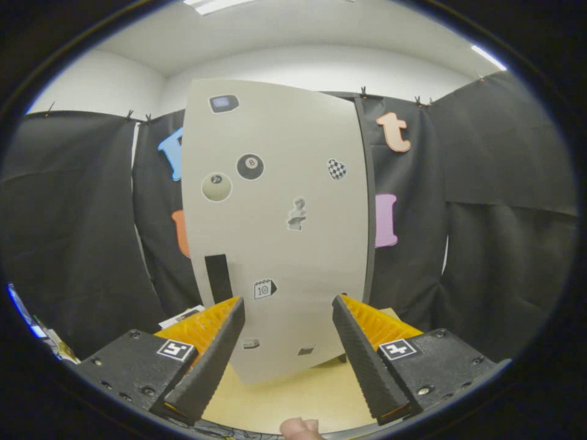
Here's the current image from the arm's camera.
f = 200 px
estimated depth of pixel <406, 154> (centimetres) = 101.9
estimated depth of pixel <452, 238> (centimetres) = 98.1
estimated depth of pixel <427, 177> (centimetres) = 102.8
